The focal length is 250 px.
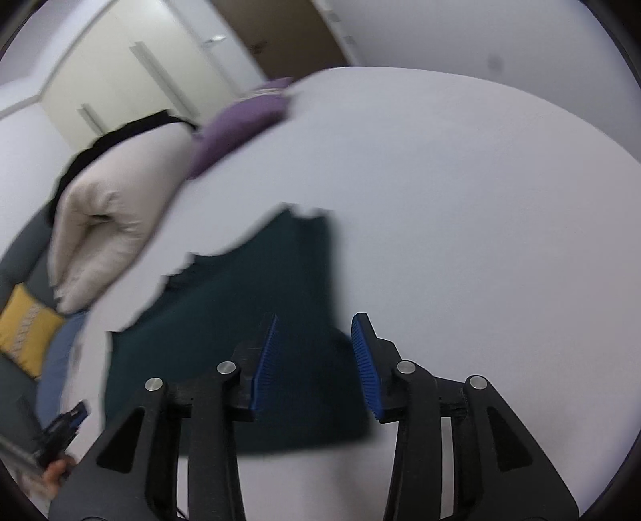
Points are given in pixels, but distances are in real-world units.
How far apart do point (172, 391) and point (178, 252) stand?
54.3cm

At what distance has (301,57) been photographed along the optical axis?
2.184m

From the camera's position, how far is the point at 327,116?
22.41 inches

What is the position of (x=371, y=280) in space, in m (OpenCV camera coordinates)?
(0.056, 0.016, 0.247)

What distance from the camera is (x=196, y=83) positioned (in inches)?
80.70

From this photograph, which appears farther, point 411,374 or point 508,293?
point 508,293

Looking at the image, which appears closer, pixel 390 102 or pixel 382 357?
pixel 382 357

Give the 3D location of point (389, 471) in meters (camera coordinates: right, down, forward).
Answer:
(0.057, 0.161, 0.138)

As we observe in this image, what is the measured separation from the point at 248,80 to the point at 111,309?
2.859m

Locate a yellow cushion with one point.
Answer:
(24, 333)

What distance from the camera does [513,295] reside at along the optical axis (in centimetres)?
16.4

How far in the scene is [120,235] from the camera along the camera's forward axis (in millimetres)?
646

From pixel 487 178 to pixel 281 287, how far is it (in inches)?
11.19

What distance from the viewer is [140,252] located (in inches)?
27.73

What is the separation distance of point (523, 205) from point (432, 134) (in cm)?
20.3

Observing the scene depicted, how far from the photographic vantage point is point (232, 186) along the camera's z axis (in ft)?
1.884

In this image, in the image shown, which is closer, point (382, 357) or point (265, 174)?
point (382, 357)

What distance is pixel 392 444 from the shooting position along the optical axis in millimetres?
151
